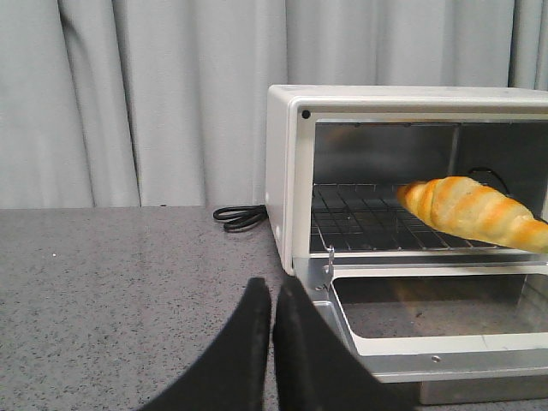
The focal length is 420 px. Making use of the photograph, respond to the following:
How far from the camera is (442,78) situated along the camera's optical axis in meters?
0.680

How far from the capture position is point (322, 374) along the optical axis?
7.0cm

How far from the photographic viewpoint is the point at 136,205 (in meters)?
0.695

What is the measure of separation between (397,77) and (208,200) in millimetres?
374

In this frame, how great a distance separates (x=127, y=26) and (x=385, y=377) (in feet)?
1.853

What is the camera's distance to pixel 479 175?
57.5 centimetres

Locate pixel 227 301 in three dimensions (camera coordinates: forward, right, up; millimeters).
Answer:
(429, -48, -115)

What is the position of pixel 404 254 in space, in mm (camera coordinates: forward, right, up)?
(442, 136, -69)

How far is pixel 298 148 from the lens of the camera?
394 mm

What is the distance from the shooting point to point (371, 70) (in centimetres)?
70.3

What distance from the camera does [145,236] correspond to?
0.579 meters

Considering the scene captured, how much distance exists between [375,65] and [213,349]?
693 millimetres

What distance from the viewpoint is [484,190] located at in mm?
404

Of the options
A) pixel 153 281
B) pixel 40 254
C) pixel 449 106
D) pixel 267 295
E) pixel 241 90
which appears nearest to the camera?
pixel 267 295

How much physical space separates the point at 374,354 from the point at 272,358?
84 millimetres

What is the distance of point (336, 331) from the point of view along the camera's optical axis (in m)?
0.325

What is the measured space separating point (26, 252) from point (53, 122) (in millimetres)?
214

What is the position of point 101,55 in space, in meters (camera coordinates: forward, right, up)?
(0.617, -0.251, 0.193)

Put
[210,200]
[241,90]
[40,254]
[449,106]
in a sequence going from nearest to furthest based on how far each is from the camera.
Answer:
[449,106] → [40,254] → [241,90] → [210,200]

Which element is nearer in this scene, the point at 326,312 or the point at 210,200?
the point at 326,312

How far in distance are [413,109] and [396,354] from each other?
21.5 cm

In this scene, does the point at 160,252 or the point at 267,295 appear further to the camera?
the point at 160,252

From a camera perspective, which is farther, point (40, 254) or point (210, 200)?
point (210, 200)
